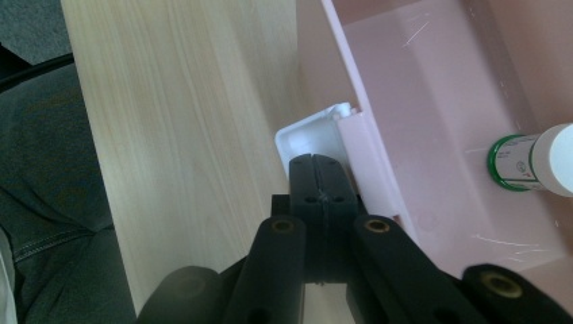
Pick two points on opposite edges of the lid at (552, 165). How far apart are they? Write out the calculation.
Actual size ≈ 3.4 cm
Opposite edges: (552, 127), (552, 191)
Apparent size = 191 - 127 = 64 px
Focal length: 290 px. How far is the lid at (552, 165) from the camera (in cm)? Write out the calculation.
Distance = focal length · actual size / apparent size = 290 · 3.4 / 64 = 15.4 cm
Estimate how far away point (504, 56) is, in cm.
20.6
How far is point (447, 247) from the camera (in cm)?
20.3
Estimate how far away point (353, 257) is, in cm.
7.7
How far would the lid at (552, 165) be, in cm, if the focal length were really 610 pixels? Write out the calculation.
Distance = focal length · actual size / apparent size = 610 · 3.4 / 64 = 32.4 cm
